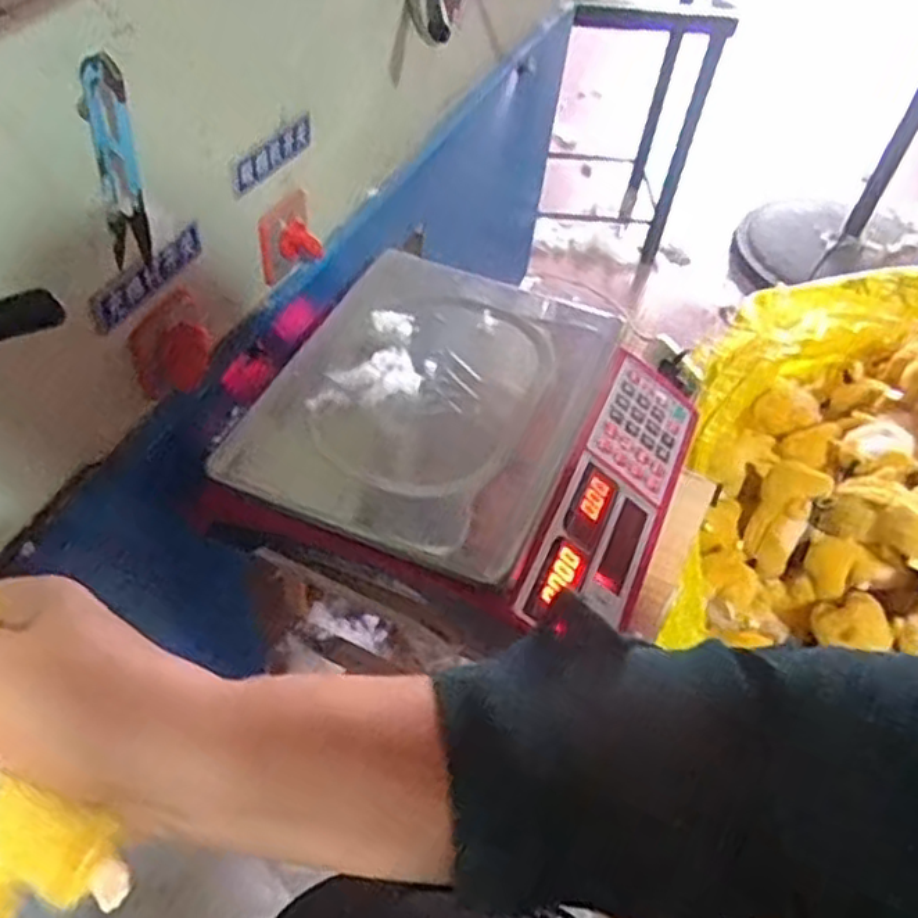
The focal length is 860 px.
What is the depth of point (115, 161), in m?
0.456
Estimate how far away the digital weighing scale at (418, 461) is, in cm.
66.3
